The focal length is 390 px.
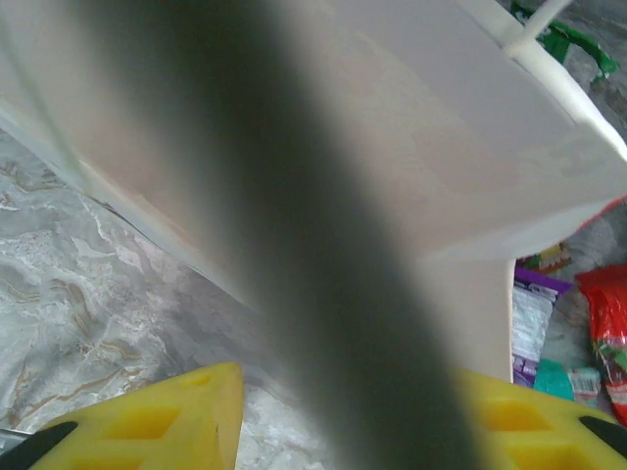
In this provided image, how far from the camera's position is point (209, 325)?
0.345 m

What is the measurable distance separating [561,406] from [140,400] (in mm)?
75

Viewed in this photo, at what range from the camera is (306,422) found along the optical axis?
355 millimetres

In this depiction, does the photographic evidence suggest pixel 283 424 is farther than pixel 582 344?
No

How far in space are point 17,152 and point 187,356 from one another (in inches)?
9.04

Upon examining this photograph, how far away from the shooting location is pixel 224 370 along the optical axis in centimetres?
8.3

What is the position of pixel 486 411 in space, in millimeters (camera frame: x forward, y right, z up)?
(69, 31, -32)

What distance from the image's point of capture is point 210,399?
0.232 feet

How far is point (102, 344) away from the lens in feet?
1.072

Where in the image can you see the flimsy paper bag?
(392, 147)

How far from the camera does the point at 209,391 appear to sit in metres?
0.073

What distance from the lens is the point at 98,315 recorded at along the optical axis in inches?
12.91

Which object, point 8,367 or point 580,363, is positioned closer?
point 8,367

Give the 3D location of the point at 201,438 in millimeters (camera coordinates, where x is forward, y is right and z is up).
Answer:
(65, -20, -34)

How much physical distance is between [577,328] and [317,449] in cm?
31.1

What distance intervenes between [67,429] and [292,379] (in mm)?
312

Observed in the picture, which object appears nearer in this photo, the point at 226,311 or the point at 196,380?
the point at 196,380

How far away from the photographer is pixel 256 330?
0.353 metres
